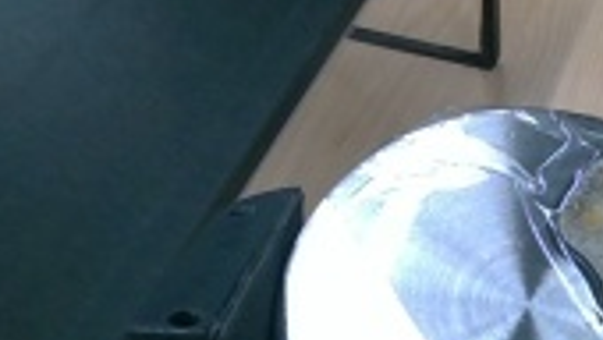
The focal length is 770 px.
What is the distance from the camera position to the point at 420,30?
0.67 metres

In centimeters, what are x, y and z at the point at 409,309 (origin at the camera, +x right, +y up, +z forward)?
(1.2, -1.6, 8.6)

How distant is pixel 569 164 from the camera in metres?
0.09

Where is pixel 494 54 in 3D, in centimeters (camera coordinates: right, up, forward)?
(15.9, 9.5, 61.8)

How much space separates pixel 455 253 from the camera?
0.09 metres

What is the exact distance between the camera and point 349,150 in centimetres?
60.3

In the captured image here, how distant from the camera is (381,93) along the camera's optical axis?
2.074 feet

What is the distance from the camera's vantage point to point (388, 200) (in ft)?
0.30

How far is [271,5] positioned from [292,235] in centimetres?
26.8

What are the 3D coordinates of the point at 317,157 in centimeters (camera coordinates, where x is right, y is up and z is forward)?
(1.5, 0.9, 60.7)

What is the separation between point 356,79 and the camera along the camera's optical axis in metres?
0.65

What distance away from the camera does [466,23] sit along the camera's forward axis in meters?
0.66

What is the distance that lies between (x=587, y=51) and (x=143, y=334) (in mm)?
603

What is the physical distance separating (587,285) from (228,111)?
0.813 ft

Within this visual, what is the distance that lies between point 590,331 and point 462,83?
0.56m

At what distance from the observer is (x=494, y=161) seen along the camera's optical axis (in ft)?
0.30
